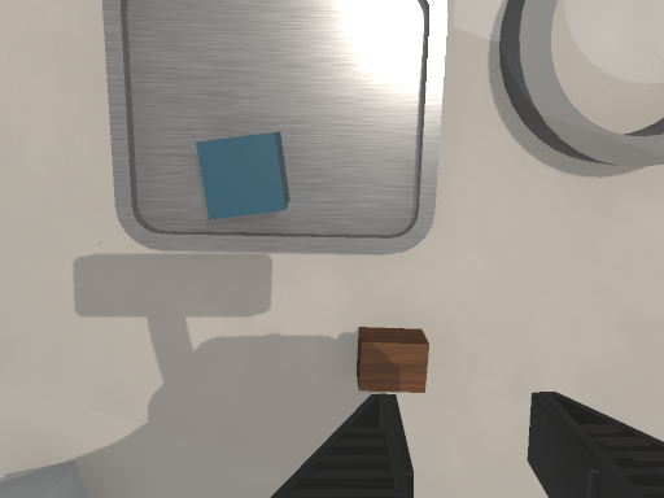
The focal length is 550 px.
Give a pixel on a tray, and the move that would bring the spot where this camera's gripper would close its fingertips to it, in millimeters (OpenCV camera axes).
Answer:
(295, 83), offset (-40, -102, 120)

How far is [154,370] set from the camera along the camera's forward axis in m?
0.255

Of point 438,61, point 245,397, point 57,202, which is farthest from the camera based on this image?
point 245,397

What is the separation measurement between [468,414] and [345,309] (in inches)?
3.12

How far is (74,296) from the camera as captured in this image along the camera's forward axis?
24.7 centimetres

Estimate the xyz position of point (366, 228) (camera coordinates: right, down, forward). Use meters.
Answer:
(0.015, -0.009, 0.240)

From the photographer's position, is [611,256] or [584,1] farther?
[611,256]

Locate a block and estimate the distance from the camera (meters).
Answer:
[244,175], 0.205 meters

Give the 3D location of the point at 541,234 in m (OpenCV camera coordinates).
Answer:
(0.093, -0.007, 0.244)

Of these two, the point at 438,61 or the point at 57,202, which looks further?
the point at 57,202

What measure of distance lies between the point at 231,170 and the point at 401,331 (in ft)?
0.345

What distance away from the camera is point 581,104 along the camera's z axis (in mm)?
233

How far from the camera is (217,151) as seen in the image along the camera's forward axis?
20.3cm

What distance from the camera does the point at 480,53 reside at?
227mm

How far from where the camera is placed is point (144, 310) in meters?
0.249

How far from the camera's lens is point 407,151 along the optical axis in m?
0.233

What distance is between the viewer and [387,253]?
0.234 meters

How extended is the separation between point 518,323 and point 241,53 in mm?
169

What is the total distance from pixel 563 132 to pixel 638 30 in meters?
0.060
